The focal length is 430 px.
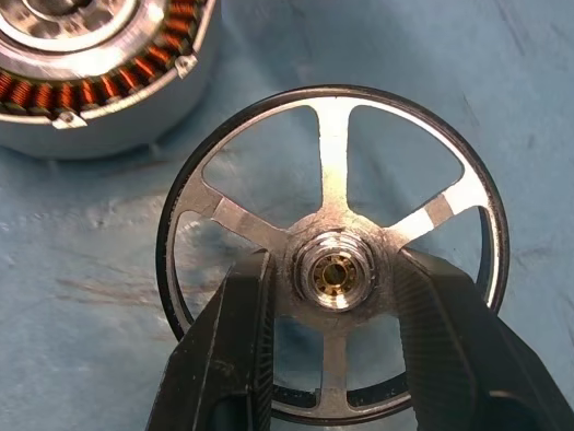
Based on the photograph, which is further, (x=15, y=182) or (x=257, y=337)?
(x=15, y=182)

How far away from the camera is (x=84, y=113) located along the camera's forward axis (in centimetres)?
11.3

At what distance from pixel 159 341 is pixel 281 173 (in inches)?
2.58

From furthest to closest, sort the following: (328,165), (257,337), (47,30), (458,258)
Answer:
(458,258) → (47,30) → (328,165) → (257,337)

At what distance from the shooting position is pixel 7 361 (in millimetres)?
122

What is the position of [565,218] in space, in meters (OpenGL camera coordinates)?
(0.101, -0.001, -0.155)

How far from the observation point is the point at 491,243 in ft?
0.330

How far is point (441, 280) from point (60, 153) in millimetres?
111

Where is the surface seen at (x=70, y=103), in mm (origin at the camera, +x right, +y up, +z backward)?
(-58, 30, -115)

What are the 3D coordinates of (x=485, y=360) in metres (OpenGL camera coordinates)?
(0.029, -0.021, -0.063)

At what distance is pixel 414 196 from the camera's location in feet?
0.491

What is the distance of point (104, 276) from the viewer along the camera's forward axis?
131 mm

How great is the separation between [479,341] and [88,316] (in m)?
0.109

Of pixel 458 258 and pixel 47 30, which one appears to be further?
pixel 458 258

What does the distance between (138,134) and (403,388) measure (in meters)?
0.100

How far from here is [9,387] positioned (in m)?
0.120

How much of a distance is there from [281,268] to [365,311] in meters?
0.021

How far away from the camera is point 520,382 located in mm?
61

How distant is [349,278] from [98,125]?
0.078 metres

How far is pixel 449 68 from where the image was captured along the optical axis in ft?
0.548

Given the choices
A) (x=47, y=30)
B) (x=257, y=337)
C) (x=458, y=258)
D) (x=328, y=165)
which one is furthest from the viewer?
(x=458, y=258)

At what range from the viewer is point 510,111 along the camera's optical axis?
165 millimetres

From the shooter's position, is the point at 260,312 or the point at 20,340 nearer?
the point at 260,312
